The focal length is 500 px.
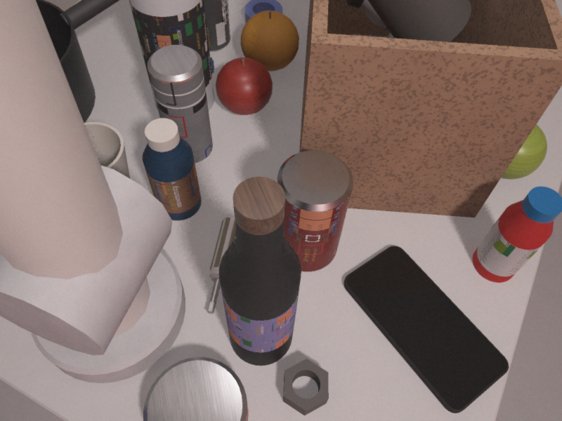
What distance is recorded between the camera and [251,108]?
60.4cm

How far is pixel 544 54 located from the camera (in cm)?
38.1

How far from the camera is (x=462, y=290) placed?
513mm

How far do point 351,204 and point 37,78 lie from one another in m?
0.386

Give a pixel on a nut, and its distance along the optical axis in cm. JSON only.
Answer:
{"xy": [311, 372], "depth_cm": 44.8}

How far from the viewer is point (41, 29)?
0.222 meters

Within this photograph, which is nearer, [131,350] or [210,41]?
[131,350]

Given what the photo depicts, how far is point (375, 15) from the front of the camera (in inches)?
23.55

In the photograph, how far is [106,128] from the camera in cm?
50.3

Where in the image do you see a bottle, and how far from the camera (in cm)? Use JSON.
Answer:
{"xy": [171, 170], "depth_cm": 47.9}

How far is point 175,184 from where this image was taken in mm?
494

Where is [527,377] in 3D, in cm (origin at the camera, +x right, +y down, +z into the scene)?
(63.7, 43.1, 130.4)

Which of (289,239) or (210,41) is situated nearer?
(289,239)

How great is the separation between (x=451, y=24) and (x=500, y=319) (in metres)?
0.285

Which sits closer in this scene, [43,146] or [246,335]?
[43,146]

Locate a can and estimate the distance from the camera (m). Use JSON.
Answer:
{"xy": [183, 95], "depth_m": 0.498}

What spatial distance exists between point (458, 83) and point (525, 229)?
0.478 ft

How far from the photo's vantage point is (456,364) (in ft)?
1.520

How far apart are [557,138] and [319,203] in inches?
15.23

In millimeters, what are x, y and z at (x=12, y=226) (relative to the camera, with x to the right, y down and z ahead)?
(-148, 9, 277)
